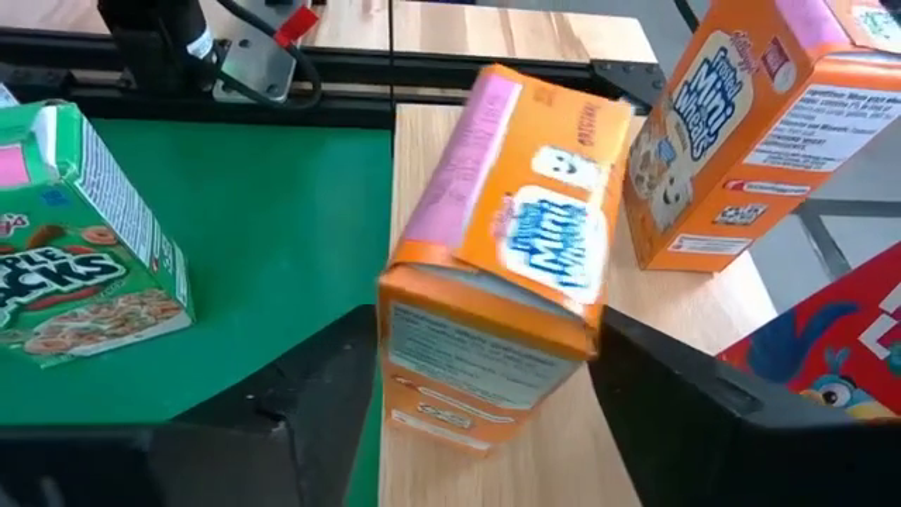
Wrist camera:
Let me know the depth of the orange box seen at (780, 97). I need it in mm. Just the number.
151
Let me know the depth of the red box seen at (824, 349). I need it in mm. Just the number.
141
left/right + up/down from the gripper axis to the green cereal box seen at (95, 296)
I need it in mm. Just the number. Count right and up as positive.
-162, -31
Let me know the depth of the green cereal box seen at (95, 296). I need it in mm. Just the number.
196
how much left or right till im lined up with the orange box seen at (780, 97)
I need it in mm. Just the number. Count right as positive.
+100
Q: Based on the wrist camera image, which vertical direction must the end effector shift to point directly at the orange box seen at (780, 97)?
up
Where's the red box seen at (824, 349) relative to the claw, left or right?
right
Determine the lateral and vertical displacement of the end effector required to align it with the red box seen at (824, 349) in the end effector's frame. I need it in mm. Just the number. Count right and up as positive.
+107, -23
